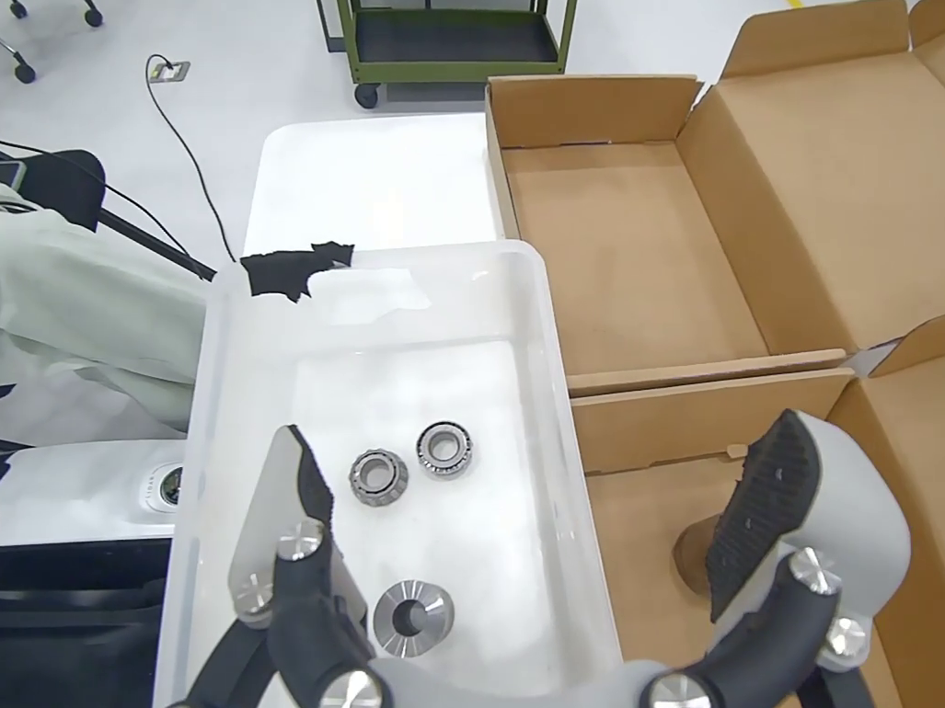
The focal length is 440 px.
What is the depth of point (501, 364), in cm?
34.5
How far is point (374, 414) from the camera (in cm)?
32.5
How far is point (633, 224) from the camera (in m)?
0.411
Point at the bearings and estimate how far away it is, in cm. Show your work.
Position in the image: (376, 479)
Opposite edges: (354, 494), (402, 460)
Apparent span = √((402 - 354)² + (494 - 460)²) = 59 px
Real span ≈ 3.7 cm
Distance from the camera = focal length × real span / apparent span = 440 × 3.7 / 59 = 27.6 cm
